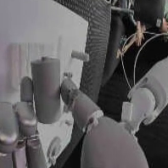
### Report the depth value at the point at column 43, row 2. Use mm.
165

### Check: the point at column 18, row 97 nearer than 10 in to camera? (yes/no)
Yes

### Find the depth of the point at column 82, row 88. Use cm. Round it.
45

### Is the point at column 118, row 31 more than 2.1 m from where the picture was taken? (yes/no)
No

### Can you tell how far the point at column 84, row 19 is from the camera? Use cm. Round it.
32

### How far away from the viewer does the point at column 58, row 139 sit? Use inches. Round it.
12

